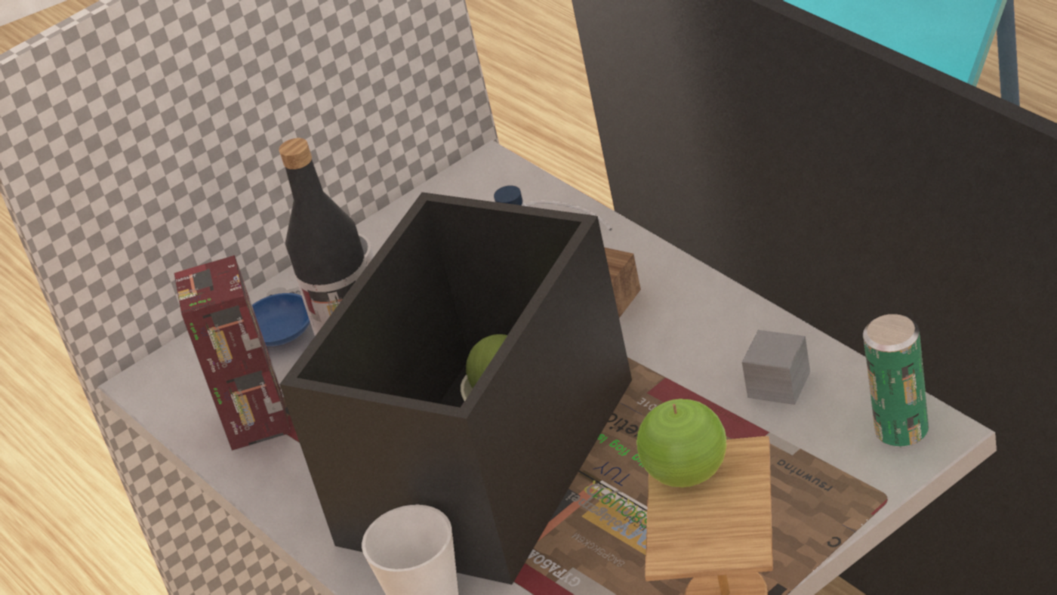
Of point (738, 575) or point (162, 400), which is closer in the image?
point (738, 575)

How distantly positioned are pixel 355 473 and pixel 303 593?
75.6 cm

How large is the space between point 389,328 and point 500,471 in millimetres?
235

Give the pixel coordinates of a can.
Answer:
(896,380)

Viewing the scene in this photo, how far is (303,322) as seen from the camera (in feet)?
8.30

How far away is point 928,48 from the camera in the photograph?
3099mm

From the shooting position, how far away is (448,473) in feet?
6.86

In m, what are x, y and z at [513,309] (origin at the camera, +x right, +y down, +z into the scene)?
(-0.015, 0.013, 2.349)

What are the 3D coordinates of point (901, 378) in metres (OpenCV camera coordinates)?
(0.356, 0.078, 2.149)

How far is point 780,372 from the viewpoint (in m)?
2.26

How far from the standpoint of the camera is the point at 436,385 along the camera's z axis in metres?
2.37

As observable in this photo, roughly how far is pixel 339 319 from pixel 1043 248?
0.71 m

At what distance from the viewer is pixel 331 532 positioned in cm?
223.8

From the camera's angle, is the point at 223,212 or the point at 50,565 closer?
the point at 223,212

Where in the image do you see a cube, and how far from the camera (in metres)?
[776, 367], 2.260 metres

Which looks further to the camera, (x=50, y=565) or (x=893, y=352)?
(x=50, y=565)

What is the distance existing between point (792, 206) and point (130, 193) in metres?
0.75

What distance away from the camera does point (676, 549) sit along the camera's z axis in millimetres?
1985

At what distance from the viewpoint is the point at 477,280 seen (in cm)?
234.3
